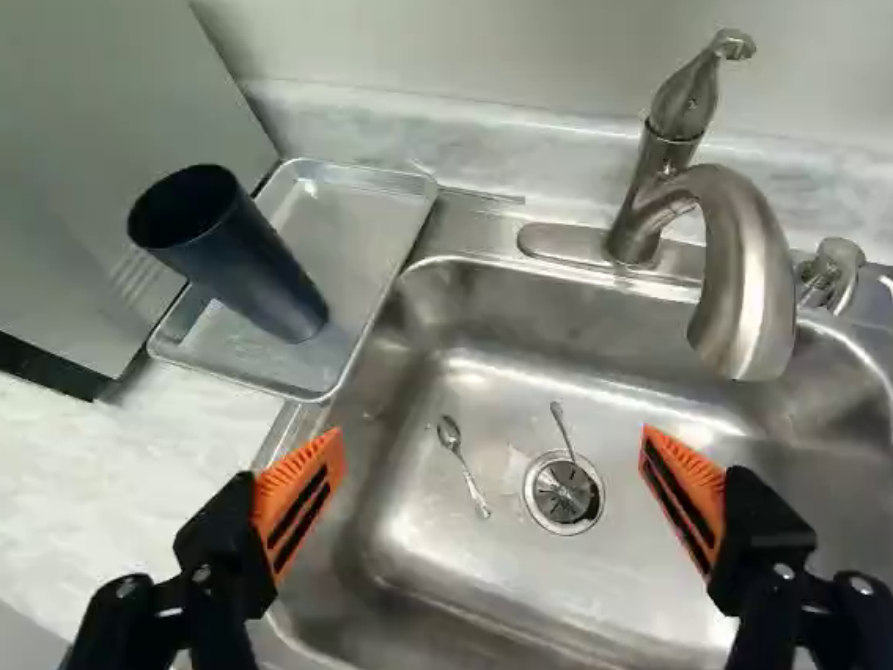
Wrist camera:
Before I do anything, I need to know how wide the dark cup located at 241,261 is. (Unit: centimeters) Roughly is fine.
8 cm
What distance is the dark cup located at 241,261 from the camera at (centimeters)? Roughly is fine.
30 cm
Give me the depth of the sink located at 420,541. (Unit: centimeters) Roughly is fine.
52 cm
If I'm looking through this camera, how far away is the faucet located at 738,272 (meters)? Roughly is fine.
0.19 m
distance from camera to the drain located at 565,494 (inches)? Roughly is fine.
21 in
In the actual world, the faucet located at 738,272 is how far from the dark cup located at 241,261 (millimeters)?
347 mm
